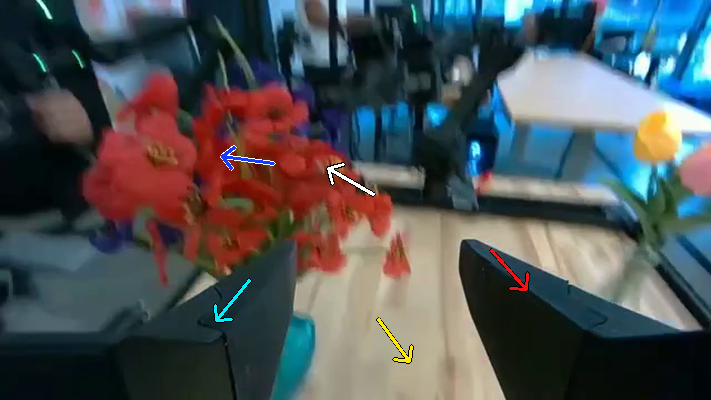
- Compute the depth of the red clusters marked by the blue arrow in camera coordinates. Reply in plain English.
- The camera is 19.5cm from the red clusters marked by the blue arrow.
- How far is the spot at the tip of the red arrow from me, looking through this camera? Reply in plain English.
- 7.5cm, roughly.
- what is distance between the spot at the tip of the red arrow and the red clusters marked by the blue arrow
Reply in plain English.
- Just about 16.6cm.
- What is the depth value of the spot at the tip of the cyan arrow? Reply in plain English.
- Approximately 6.1cm.
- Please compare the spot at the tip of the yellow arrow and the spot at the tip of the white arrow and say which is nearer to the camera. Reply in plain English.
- I'd say the spot at the tip of the white arrow.
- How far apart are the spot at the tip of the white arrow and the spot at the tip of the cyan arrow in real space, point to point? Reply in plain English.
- They're about 15.5cm apart.
